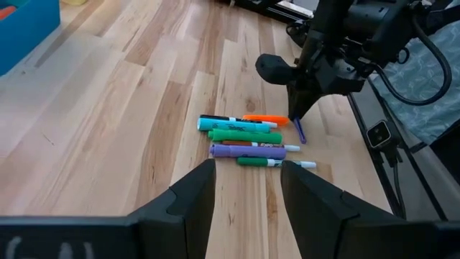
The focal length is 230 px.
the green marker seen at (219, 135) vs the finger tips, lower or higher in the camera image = higher
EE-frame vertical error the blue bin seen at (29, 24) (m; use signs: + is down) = -0.087
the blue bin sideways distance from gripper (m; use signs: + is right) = -0.302
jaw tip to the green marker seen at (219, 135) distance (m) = 0.242
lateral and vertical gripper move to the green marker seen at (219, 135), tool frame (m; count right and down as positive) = [-0.029, 0.069]
